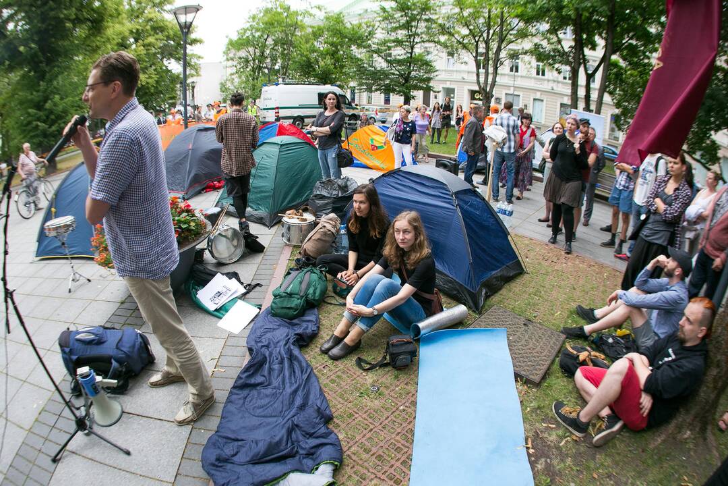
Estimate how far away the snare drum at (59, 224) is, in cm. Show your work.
Edge pixels: (43, 230), (75, 223)
Actual span ≈ 37.0 cm
Span in pixels = sqrt((75 - 43)^2 + (230 - 223)^2) = 33 px
Focal length ≈ 440 px
Depth = focal length * actual span / span in pixels = 440 * 37.0 / 33 = 493.3 cm
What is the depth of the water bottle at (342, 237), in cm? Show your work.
Edge pixels: (344, 223), (341, 253)
Actual span ≈ 37.7 cm
Span in pixels = sqrt((344 - 341)^2 + (253 - 223)^2) = 30 px
Depth = focal length * actual span / span in pixels = 440 * 37.7 / 30 = 552.9 cm
